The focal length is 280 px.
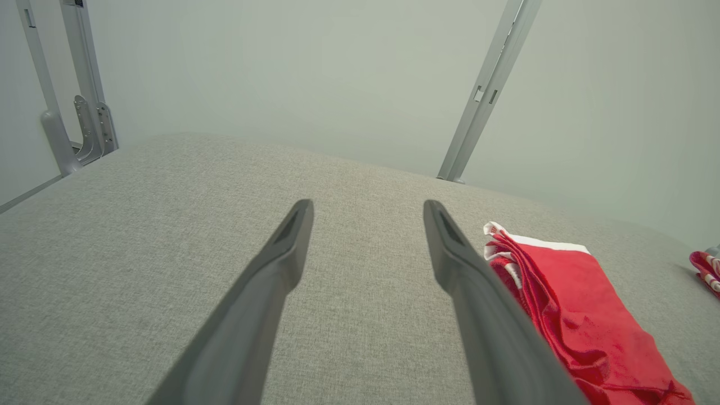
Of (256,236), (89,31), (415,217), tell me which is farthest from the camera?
(89,31)

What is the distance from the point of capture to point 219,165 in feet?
1.128

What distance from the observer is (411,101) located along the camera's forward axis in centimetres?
63.1

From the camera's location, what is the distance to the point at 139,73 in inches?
24.39

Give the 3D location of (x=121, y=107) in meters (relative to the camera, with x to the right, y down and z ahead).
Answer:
(-0.608, -0.221, 0.669)

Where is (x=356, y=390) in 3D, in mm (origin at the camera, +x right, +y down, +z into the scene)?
(-3, 127, 174)

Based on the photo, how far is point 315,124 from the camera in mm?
674

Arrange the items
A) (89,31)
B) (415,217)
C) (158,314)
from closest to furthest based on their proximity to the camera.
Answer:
(158,314)
(415,217)
(89,31)

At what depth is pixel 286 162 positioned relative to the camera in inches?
15.18

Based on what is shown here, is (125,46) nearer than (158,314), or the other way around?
(158,314)

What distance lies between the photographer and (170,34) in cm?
57.0

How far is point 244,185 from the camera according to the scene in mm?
318

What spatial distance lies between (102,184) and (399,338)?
327 millimetres

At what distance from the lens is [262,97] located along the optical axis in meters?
0.645

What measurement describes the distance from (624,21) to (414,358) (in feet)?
2.422

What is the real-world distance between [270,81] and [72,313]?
56.6 cm

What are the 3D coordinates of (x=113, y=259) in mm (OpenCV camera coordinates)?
(-194, 51, 206)

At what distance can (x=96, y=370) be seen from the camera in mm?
150

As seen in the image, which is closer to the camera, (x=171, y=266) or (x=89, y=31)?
(x=171, y=266)

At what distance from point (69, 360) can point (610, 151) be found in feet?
3.147

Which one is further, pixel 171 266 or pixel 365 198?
pixel 365 198

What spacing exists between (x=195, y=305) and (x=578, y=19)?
2.516 ft

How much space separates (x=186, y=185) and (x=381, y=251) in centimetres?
22.4
